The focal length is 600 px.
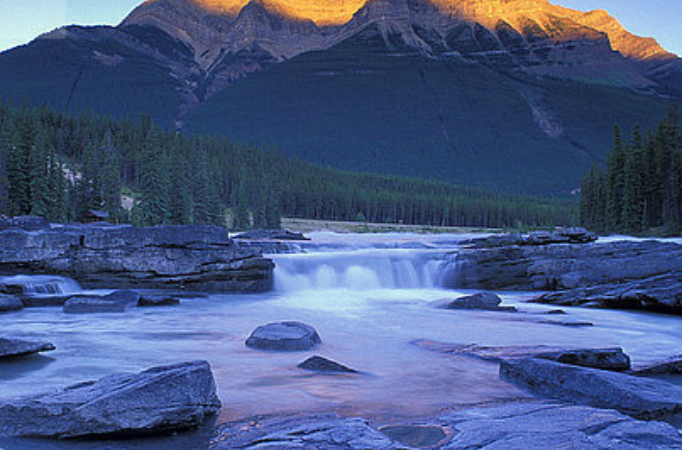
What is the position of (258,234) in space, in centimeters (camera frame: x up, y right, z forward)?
(-87, -748, 5373)

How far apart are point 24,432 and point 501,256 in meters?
25.7

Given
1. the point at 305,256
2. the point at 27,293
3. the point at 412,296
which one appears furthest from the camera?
the point at 305,256

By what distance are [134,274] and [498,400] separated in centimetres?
1994

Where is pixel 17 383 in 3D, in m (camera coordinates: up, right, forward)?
(-2.84, -5.80, 10.46)

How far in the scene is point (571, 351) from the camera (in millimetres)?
11160

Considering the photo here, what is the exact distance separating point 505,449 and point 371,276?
2559 cm

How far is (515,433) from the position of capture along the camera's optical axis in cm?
656

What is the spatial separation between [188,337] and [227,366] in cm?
453

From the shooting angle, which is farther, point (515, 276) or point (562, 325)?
point (515, 276)

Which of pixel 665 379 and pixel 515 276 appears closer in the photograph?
pixel 665 379

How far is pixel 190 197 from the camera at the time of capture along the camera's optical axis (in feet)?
251

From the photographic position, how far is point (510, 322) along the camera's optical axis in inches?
755

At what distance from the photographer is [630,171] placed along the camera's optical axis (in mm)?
69086

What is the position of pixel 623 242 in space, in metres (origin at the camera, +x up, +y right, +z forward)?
(-0.83, 12.74, 27.61)

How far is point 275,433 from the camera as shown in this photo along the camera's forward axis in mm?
7136

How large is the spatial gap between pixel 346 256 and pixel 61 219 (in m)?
48.4

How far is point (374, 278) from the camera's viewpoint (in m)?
31.4

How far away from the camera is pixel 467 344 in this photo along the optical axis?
595 inches

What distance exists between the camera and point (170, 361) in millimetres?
12961

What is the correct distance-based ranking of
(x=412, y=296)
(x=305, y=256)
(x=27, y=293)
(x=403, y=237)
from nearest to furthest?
(x=27, y=293) < (x=412, y=296) < (x=305, y=256) < (x=403, y=237)

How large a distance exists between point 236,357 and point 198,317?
24.4 ft

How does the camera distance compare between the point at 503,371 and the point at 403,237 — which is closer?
the point at 503,371
